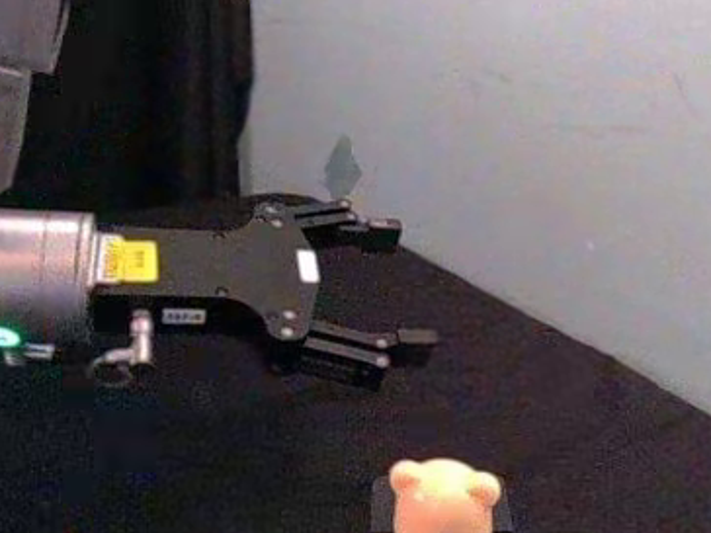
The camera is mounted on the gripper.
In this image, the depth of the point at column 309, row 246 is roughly 0.368m.
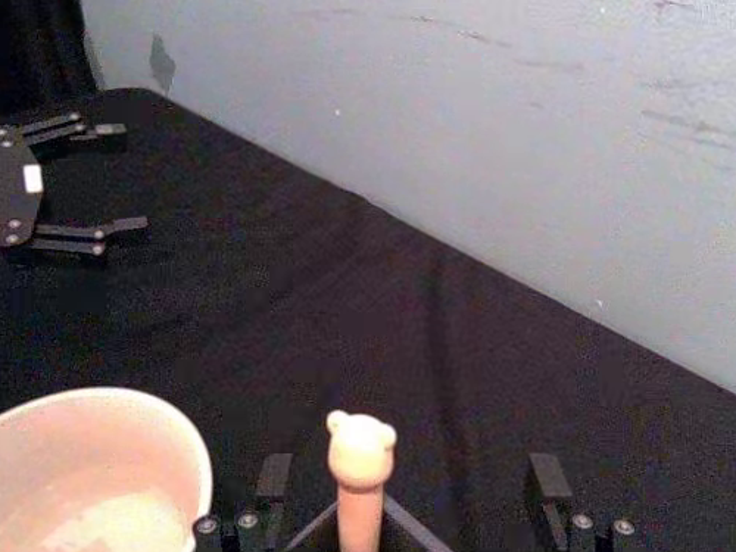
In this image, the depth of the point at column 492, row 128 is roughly 0.437m.
